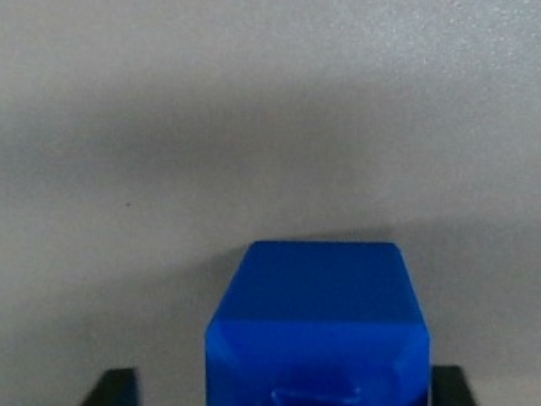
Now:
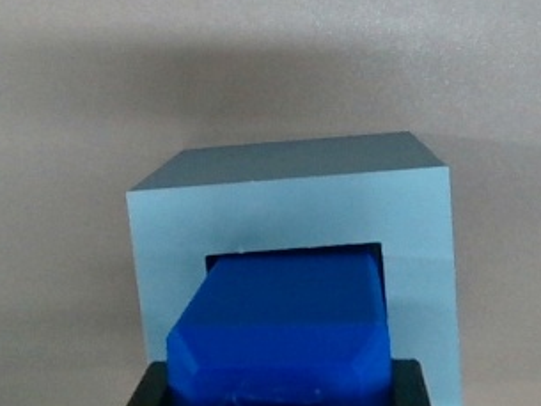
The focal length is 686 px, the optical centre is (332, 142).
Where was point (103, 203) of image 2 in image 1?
out of view
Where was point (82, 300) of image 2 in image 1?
out of view
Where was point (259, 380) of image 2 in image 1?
moved
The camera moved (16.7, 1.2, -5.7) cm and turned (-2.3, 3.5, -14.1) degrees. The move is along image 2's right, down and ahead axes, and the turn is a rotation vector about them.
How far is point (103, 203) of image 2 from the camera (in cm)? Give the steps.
Match in image 1: out of view, so can't triangulate
Depth by eye: about 26.7 cm
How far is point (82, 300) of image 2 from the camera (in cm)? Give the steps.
Match in image 1: out of view, so can't triangulate
Depth by eye: about 27.2 cm
